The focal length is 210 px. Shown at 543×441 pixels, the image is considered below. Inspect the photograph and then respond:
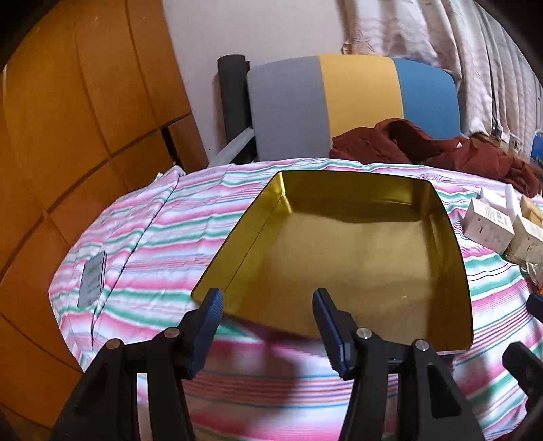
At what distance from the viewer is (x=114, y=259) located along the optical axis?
0.35 metres

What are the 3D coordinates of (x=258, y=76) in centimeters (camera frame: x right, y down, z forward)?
(-4.3, -80.7, 81.6)

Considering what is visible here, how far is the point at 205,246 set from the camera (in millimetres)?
332

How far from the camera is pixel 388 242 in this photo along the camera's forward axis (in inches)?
9.94

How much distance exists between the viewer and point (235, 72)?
868 millimetres

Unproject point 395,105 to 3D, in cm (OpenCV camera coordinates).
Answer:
(59.3, -61.0, 68.4)

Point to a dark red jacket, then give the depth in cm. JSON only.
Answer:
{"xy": [424, 146], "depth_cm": 49.4}

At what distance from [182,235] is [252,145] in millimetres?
823

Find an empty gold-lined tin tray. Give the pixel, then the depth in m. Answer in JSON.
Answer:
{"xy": [356, 265], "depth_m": 0.242}

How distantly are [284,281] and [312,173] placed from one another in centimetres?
19.4

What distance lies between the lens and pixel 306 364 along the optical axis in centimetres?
16.8

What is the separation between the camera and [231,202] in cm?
41.4

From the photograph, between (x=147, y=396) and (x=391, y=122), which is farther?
(x=391, y=122)

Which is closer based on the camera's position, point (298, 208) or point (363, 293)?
point (363, 293)

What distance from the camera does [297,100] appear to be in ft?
2.69

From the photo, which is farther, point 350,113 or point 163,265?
point 350,113

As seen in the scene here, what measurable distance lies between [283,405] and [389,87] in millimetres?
1122

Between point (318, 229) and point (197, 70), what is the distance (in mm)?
1372

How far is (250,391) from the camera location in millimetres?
158
